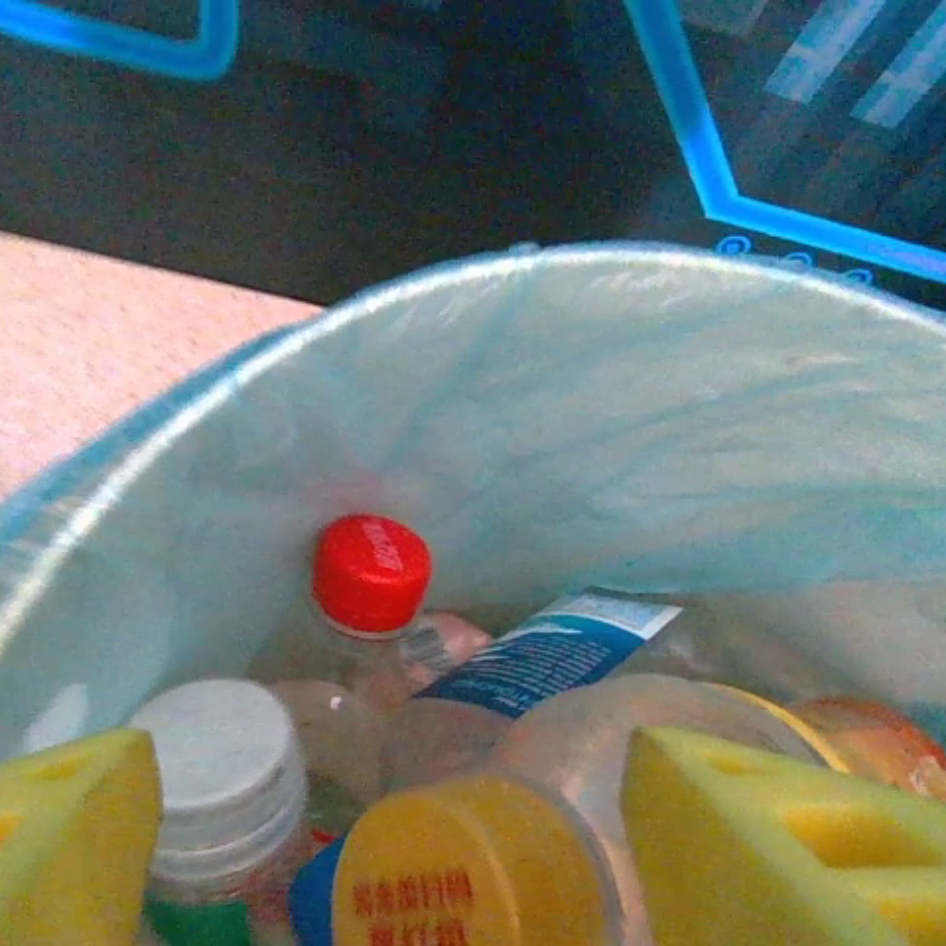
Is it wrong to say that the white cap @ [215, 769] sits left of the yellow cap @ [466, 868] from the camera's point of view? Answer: No.
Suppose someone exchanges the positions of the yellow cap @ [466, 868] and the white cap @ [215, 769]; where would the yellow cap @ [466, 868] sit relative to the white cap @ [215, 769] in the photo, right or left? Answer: Left.
